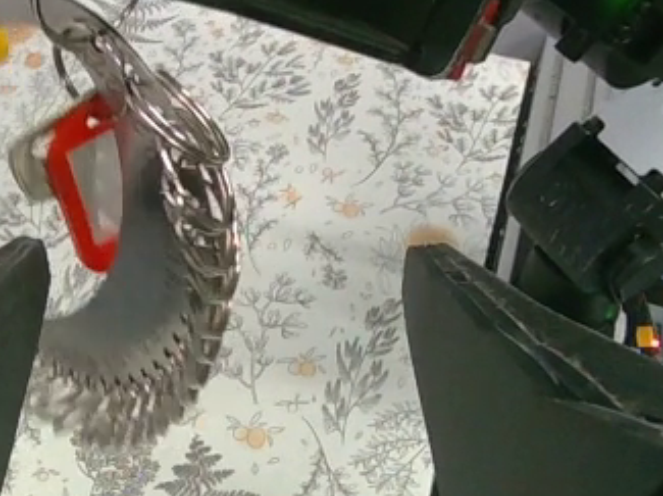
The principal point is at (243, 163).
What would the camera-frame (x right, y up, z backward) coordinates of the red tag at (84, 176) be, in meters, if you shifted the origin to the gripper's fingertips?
(-0.025, 0.016, 0.003)
